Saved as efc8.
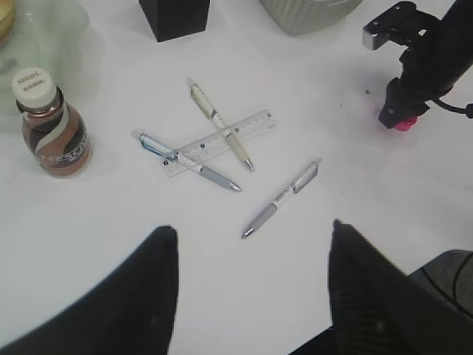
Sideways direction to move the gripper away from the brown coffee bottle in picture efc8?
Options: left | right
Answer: right
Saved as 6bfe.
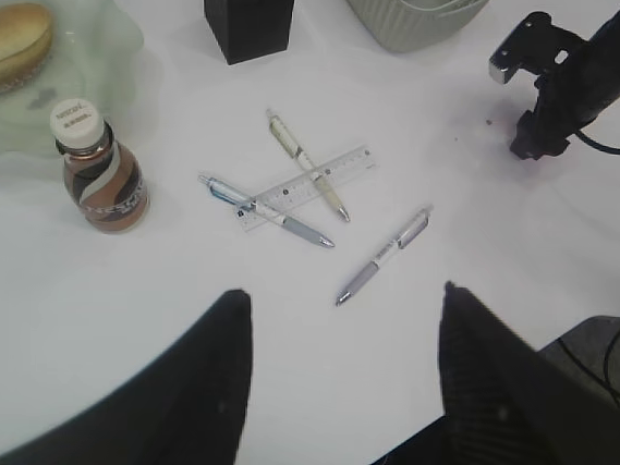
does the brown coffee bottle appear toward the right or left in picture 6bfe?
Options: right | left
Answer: left
